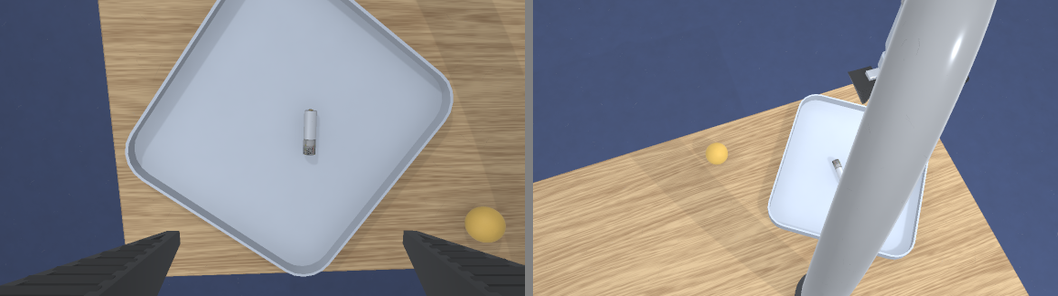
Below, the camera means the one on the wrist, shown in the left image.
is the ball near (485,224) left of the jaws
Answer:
no
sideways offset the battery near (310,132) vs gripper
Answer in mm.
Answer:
right by 23 millimeters
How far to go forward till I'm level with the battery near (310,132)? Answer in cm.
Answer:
26.1 centimeters
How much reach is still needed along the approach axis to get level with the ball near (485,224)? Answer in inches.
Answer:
9.9 inches
